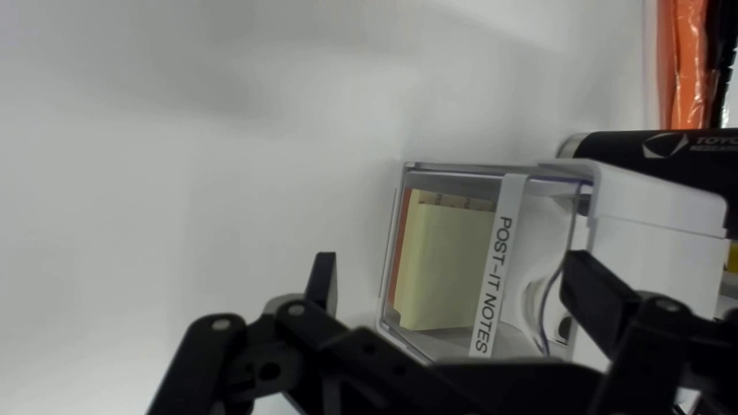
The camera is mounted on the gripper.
| distance from camera to the orange packet at (689, 64) | 41.3 cm |
| more distant: the white box at (657, 248) or the black cylinder at (622, 147) | the black cylinder |
| camera depth of the surface at (119, 76) | 19.6 cm |
| true distance the white box at (657, 248) to the orange packet at (689, 64) | 33.1 cm |
| camera depth of the surface at (56, 361) | 19.8 cm |
